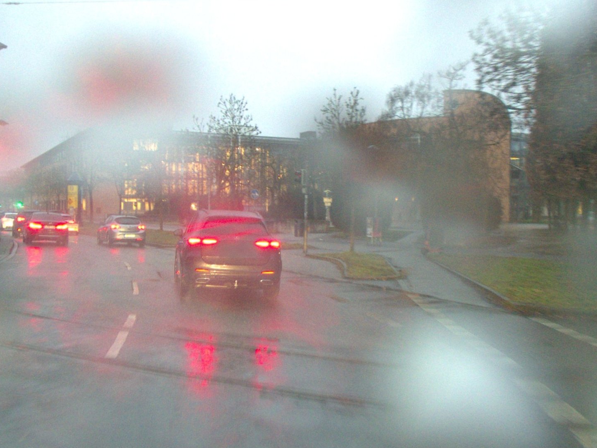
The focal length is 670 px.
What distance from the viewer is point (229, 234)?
1148cm

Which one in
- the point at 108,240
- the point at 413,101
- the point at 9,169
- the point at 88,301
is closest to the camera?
the point at 88,301

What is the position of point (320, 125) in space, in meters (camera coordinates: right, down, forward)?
(0.86, -3.62, 25.52)

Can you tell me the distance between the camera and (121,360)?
22.3 feet

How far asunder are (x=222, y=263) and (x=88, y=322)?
2.94 metres

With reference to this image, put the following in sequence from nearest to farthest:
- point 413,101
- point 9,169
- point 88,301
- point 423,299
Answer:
1. point 88,301
2. point 423,299
3. point 9,169
4. point 413,101

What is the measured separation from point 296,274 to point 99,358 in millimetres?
5231

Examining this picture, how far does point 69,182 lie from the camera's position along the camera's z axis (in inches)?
2517

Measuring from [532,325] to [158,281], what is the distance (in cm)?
594

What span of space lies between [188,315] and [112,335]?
122 inches

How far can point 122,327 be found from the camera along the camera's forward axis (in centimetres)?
874

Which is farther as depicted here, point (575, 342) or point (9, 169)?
point (9, 169)

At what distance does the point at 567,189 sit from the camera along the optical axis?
23343 mm

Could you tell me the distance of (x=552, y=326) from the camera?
31.3 ft

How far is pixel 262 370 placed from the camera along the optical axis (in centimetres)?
1145

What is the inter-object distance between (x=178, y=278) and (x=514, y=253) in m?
15.1

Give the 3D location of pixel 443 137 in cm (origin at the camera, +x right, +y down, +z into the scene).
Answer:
(703, -399, 3247)

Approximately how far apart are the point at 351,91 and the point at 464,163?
9522 millimetres

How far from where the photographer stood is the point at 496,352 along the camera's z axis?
736 centimetres

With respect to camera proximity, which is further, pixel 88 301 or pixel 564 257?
pixel 564 257

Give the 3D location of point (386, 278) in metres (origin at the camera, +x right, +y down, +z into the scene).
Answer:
(2.27, 1.33, 17.19)

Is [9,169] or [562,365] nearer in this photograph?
[562,365]

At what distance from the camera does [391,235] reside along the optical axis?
37595 mm
